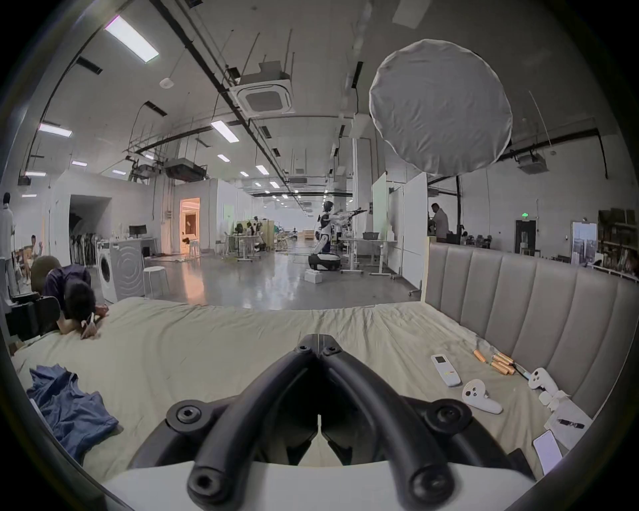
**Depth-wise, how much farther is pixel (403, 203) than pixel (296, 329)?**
My estimate is 2.47 metres.

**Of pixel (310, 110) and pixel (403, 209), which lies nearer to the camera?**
That's pixel (403, 209).

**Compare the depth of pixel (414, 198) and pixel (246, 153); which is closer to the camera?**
Pixel (414, 198) sits closer.

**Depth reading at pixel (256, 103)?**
Roughly 2.56 metres from the viewpoint.

